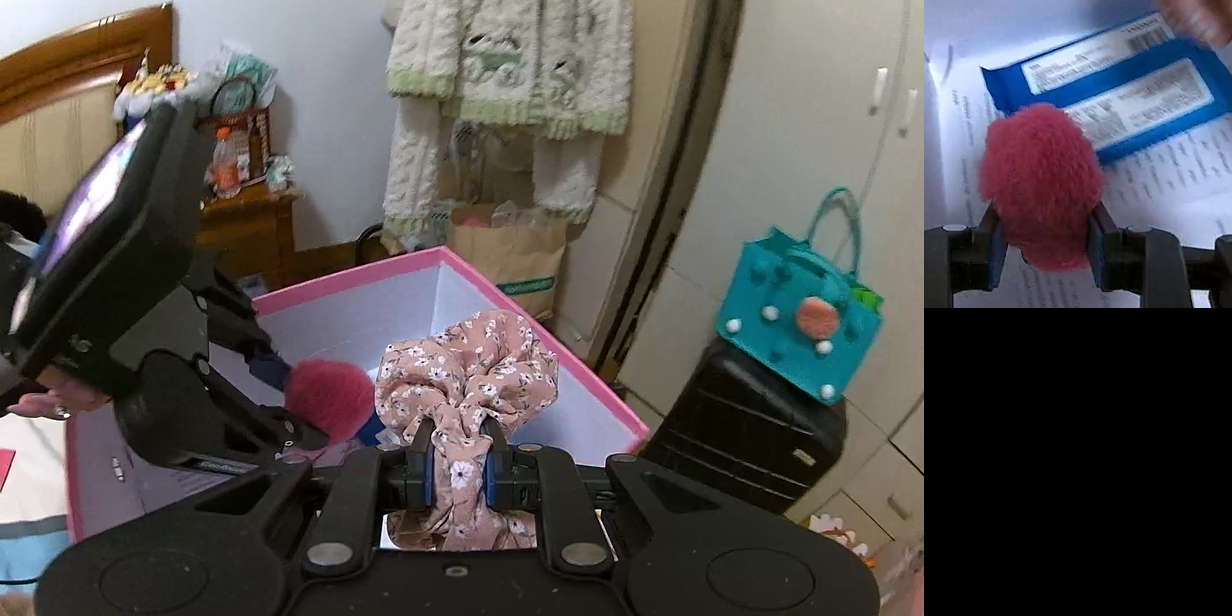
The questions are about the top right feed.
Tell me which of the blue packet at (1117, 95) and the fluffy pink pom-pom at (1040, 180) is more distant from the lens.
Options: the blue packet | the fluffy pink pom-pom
the blue packet
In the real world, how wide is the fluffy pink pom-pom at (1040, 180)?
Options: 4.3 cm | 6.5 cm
4.3 cm
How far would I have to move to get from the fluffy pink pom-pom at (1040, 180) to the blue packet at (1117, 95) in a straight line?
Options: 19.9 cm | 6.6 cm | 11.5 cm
11.5 cm
